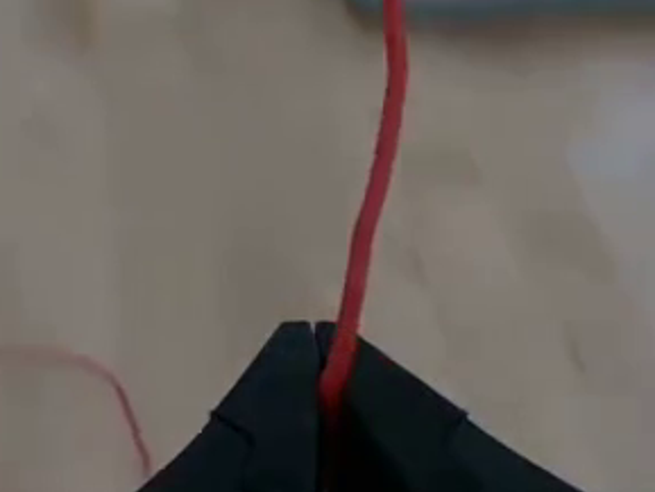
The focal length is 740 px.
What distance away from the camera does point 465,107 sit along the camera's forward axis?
1.186ft

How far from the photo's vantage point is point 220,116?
1.103 ft

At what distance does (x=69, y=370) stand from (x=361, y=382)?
0.694 ft

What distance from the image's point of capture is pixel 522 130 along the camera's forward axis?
35.9 centimetres

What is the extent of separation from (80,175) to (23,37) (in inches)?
3.50

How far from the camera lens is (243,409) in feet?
0.245

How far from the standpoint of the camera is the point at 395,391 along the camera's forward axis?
3.21 inches

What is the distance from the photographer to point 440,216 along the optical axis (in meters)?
0.328

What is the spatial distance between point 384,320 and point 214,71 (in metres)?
0.146

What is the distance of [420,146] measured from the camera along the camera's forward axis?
1.133 ft

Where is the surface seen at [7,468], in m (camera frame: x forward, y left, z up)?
(0.247, 0.112, -0.078)

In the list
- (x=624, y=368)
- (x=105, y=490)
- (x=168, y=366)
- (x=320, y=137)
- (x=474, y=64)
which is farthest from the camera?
(x=474, y=64)

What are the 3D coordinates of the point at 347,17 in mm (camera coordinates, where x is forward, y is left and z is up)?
(380, -10, 118)

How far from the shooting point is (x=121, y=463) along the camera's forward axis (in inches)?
10.03

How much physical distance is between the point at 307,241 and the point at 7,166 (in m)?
0.134

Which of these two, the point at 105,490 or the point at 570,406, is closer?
the point at 105,490

